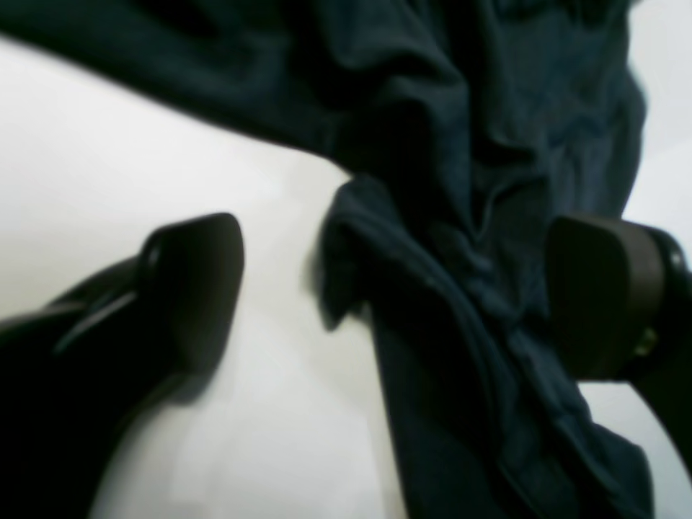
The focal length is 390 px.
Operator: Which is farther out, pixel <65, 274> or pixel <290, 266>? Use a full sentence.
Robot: Given pixel <65, 274> and pixel <290, 266>, the farther one from the lens is pixel <290, 266>.
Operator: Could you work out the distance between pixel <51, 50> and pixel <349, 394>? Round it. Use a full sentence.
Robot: The segment joining pixel <51, 50> and pixel <349, 394> has a length of 12 centimetres.
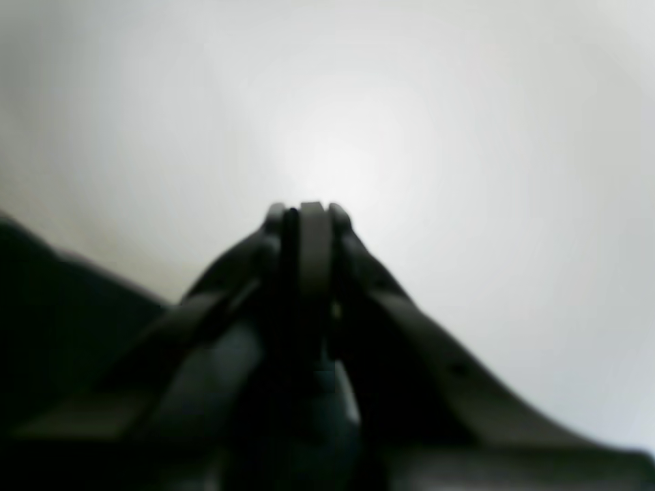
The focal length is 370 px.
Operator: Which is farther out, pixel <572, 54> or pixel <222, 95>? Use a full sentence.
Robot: Given pixel <572, 54> and pixel <222, 95>, the farther one from the lens is pixel <572, 54>.
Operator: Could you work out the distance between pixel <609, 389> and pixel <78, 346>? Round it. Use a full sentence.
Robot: The segment joining pixel <609, 389> and pixel <78, 346> has a length of 25 centimetres.
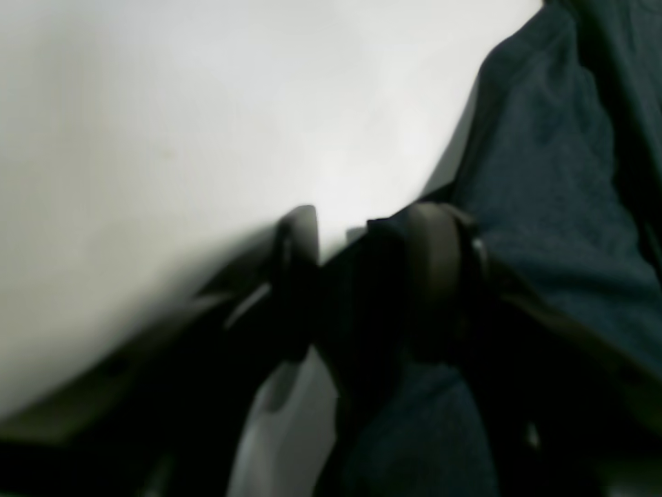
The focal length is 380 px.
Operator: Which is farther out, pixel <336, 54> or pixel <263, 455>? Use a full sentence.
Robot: Given pixel <336, 54> and pixel <263, 455>, the farther one from the lens is pixel <336, 54>.
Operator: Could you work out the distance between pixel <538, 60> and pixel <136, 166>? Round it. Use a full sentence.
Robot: The segment joining pixel <538, 60> and pixel <136, 166> has a length of 18 centimetres.
